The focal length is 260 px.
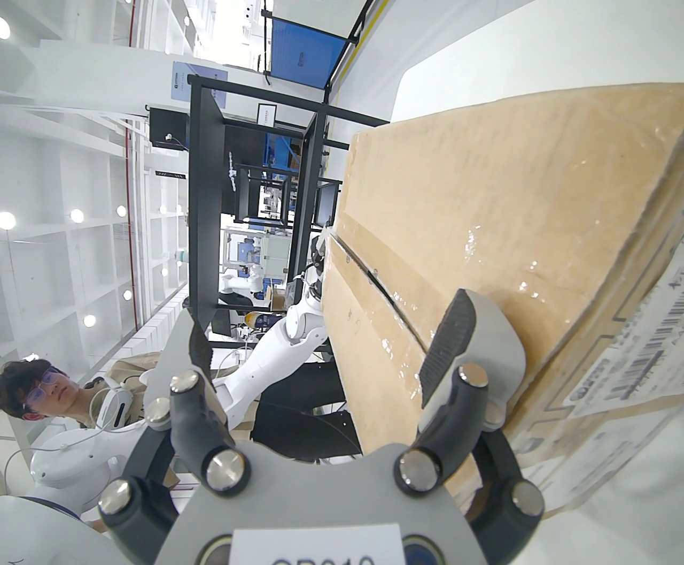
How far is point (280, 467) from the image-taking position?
60 millimetres

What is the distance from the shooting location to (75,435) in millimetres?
443

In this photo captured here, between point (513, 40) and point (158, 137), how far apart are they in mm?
4232

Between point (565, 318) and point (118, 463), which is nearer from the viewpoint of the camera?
point (565, 318)

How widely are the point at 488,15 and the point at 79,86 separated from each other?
183.66 inches

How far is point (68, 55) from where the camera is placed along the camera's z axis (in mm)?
2847

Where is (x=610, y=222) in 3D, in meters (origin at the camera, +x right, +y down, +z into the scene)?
(0.071, -0.016, 0.061)

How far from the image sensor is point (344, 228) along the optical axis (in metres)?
0.301

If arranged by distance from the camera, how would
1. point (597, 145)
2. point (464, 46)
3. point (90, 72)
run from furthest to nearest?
1. point (90, 72)
2. point (464, 46)
3. point (597, 145)

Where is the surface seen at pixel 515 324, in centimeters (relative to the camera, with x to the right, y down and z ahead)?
(6.2, 1.4, 8.7)

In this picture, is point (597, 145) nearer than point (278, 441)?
Yes

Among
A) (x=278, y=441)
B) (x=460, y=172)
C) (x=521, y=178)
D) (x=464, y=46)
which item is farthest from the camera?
(x=278, y=441)

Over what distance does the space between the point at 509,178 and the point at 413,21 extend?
8.279ft

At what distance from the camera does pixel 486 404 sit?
2.70 inches

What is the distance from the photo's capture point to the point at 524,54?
253 millimetres

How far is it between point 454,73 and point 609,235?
1.496 feet

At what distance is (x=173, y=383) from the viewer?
7.6cm

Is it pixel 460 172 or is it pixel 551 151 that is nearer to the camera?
pixel 551 151

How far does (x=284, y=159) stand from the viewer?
3.189 m

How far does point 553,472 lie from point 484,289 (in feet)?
0.379

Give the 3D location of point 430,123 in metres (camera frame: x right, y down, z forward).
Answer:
(0.056, -0.092, 0.143)

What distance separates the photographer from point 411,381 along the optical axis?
149 mm

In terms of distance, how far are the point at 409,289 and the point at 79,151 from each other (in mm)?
5850
